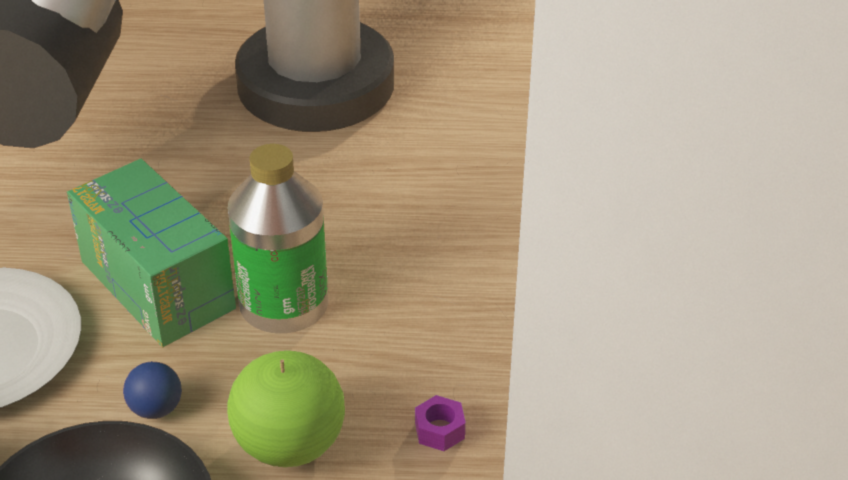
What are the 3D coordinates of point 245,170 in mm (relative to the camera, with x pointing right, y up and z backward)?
(-151, 59, -1166)

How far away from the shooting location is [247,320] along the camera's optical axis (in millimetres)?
1030

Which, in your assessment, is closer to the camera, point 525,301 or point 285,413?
point 525,301

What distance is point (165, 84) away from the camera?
1.259 meters

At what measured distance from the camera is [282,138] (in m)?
1.200

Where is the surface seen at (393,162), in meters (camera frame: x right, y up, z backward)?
(-0.026, 0.066, -1.175)

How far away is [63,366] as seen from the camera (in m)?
0.975

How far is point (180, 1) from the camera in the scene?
1365 millimetres

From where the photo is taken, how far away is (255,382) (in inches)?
35.19

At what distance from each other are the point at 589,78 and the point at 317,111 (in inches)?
27.39

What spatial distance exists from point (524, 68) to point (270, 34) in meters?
0.243

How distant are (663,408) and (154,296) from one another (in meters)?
0.524

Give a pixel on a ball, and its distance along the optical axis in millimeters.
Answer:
[152,390], 934 millimeters

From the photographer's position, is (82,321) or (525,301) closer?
(525,301)

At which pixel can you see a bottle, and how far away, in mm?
(278, 244), 964 mm

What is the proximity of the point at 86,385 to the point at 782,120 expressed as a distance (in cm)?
68.4

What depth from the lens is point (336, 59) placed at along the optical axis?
1194 millimetres

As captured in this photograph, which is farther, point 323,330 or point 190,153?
point 190,153

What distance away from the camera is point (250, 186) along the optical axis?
96.3 cm
